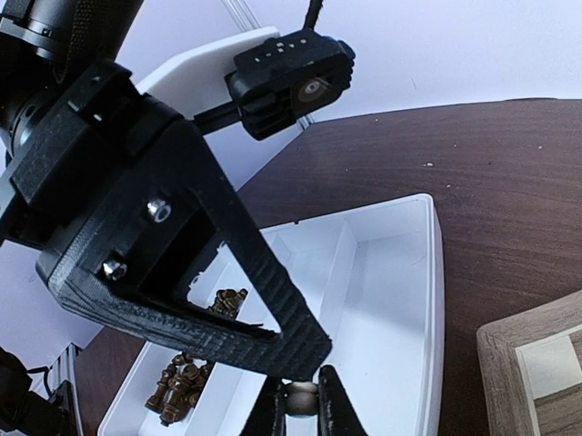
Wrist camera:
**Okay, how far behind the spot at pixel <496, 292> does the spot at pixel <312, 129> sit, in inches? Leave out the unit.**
18.7

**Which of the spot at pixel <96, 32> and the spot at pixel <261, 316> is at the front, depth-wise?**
spot at pixel <96, 32>

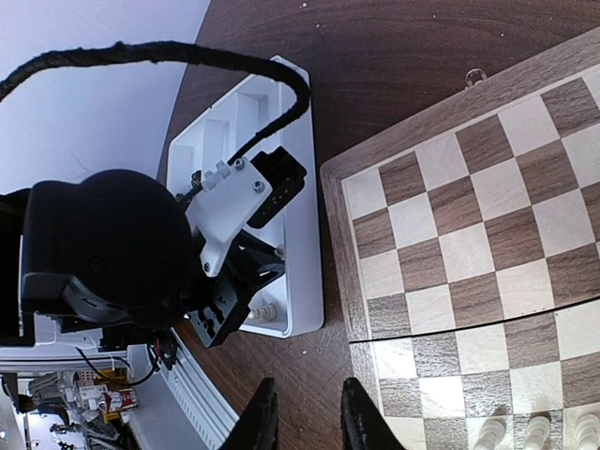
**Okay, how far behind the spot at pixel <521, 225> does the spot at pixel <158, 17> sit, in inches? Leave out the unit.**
16.3

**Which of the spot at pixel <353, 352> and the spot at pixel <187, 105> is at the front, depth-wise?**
spot at pixel <353, 352>

